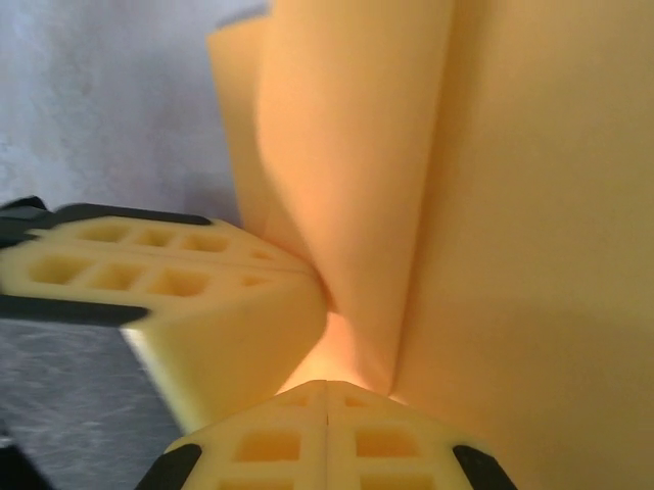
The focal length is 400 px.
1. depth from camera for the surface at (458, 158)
6.9cm.
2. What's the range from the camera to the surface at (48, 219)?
I'd estimate 9.2cm.
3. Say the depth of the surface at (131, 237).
Around 9.0cm.
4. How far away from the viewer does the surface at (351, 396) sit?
That's 8.1cm.
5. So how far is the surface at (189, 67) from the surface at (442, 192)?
Roughly 7.6cm.
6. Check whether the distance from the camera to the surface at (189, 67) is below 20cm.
yep
